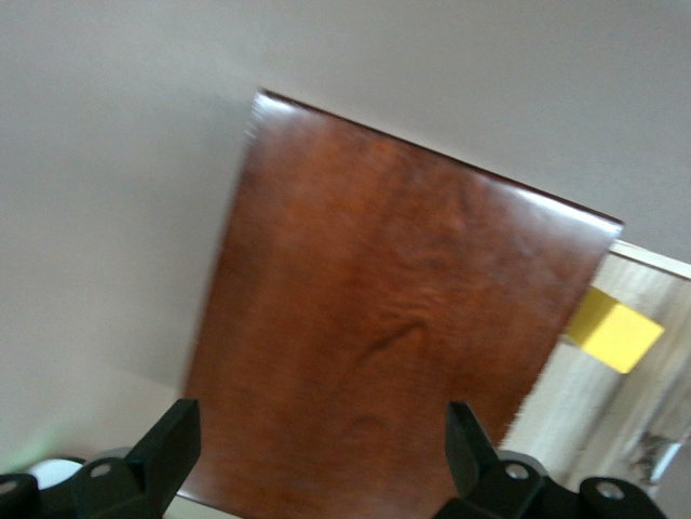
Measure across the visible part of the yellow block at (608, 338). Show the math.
Actual span ≈ 5.1 cm
Edge pixels: (597, 359), (628, 306)
Span in the image = √((628 - 597)² + (359 - 306)²) = 61 px
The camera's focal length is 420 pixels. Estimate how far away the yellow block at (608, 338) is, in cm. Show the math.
Distance = focal length × actual span / span in the image = 420 × 5.1 / 61 = 35.1 cm
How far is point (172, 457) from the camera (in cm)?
12.8
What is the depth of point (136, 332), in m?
0.57
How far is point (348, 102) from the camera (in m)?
0.47
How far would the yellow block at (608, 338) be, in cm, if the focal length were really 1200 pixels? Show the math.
Distance = focal length × actual span / span in the image = 1200 × 5.1 / 61 = 100.3 cm
